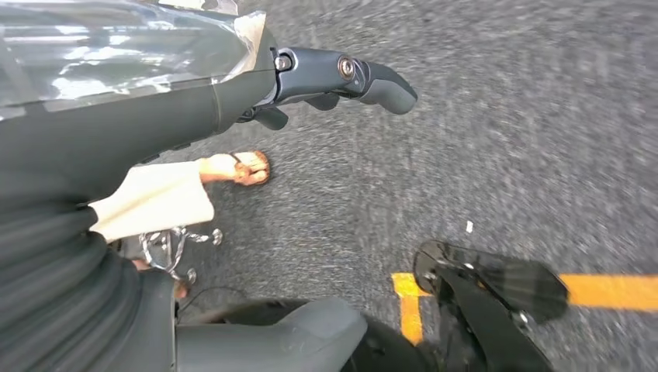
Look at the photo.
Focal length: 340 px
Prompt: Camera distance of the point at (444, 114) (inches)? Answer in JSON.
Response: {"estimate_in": 23.2}

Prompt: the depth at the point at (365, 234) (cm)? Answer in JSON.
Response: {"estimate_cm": 67.7}

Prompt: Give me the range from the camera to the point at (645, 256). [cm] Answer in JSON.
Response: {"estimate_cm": 44.4}

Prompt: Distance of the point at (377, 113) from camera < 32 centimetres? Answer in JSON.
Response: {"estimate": false}

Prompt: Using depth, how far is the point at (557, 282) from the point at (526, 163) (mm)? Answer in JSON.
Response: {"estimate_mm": 182}

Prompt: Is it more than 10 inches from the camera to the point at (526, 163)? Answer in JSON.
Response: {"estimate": true}

